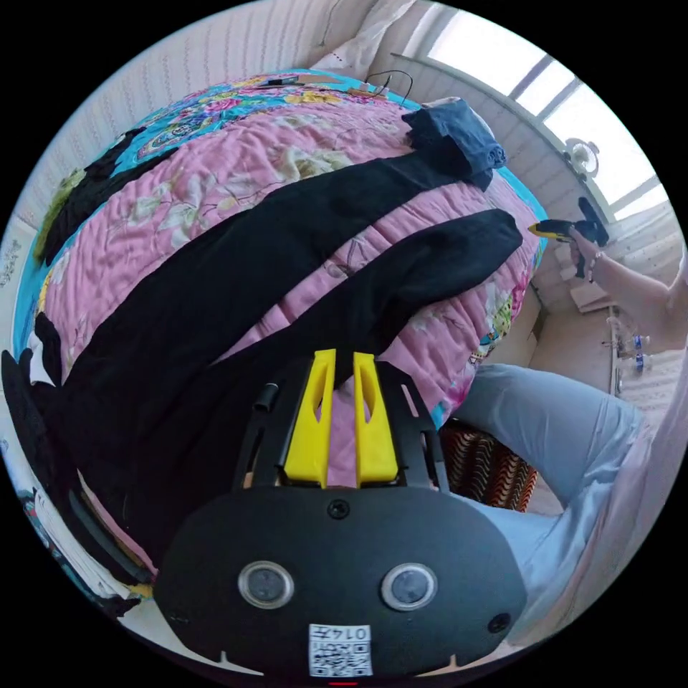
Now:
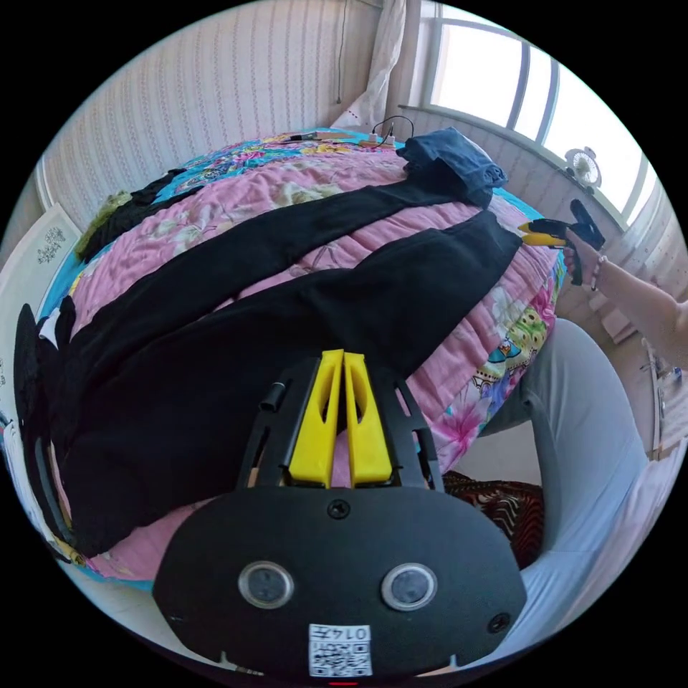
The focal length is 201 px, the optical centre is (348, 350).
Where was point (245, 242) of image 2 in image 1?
[270, 233]
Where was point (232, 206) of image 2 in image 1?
[226, 175]
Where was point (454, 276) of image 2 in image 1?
[461, 276]
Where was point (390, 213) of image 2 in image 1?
[406, 200]
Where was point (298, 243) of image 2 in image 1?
[326, 233]
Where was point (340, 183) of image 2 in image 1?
[347, 150]
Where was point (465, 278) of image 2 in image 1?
[469, 277]
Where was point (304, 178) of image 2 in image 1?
[305, 140]
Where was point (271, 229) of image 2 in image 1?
[292, 215]
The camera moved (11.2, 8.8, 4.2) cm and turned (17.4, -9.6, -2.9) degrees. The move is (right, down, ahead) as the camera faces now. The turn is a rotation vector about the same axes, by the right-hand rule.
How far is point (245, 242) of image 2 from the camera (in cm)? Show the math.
Same point in image 1: (270, 233)
Lens distortion: too large to triangulate
Depth by eye ≈ 28.9 cm
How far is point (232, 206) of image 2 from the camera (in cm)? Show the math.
Same point in image 1: (226, 175)
Lens distortion: too large to triangulate
Depth by eye ≈ 38.9 cm
